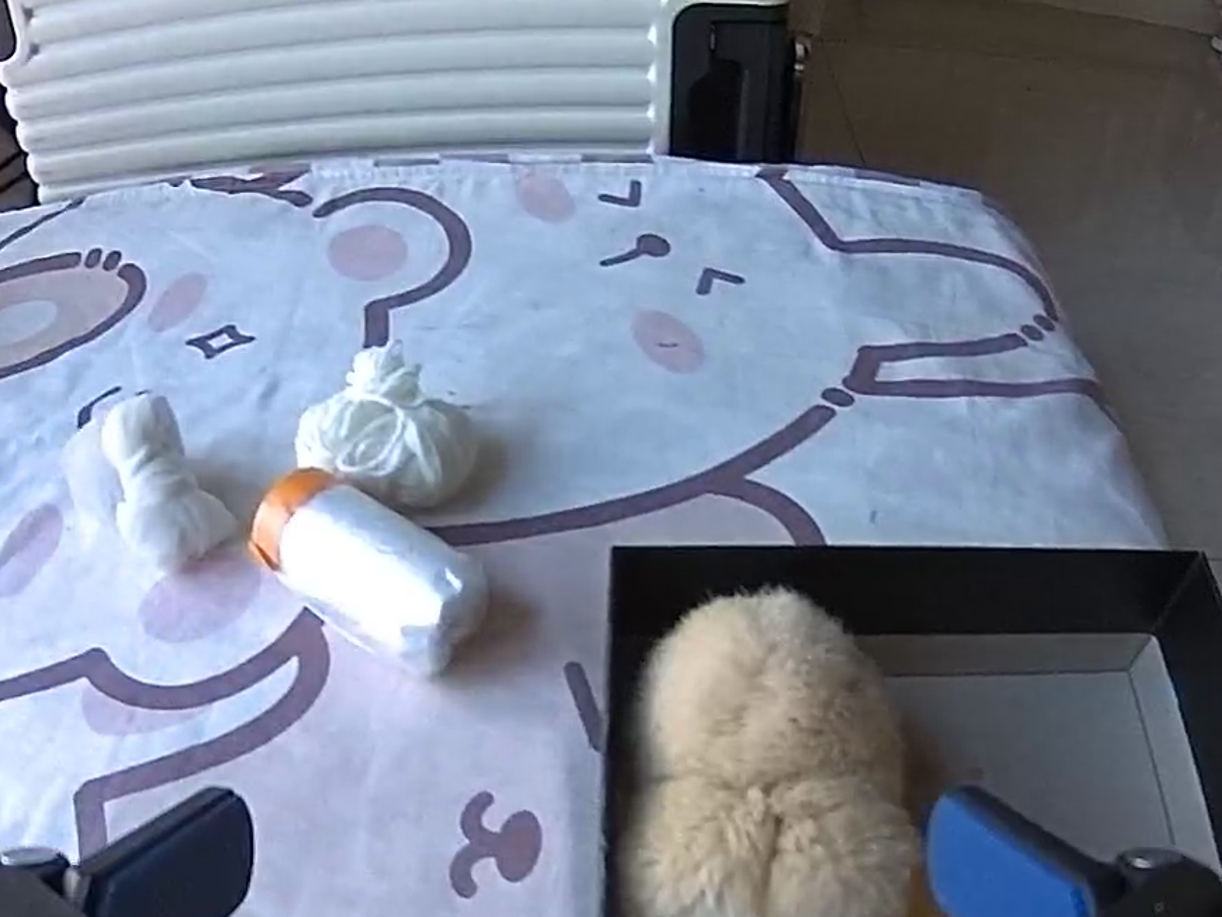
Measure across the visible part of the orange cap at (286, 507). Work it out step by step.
Real size ≈ 3.8 cm
Endpoints: (255, 554), (314, 468)
Apparent size = √((314 - 255)² + (554 - 468)²) = 104 px
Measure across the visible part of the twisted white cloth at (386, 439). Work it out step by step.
Real size ≈ 5.8 cm
Endpoints: (338, 394), (448, 498)
Apparent size = √((448 - 338)² + (498 - 394)²) = 151 px
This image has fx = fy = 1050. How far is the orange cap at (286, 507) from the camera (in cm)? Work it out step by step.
Distance from the camera = focal length · real size / apparent size = 1050 · 3.8 / 104 = 38.4 cm
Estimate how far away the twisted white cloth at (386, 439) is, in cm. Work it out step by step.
Distance from the camera = focal length · real size / apparent size = 1050 · 5.8 / 151 = 40.3 cm
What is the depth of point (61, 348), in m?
0.496
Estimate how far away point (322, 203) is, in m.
0.557
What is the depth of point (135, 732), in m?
0.342
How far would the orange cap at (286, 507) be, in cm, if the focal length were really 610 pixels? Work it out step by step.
Distance from the camera = focal length · real size / apparent size = 610 · 3.8 / 104 = 22.3 cm
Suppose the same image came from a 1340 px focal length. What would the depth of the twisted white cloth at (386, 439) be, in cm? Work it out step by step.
Distance from the camera = focal length · real size / apparent size = 1340 · 5.8 / 151 = 51.5 cm
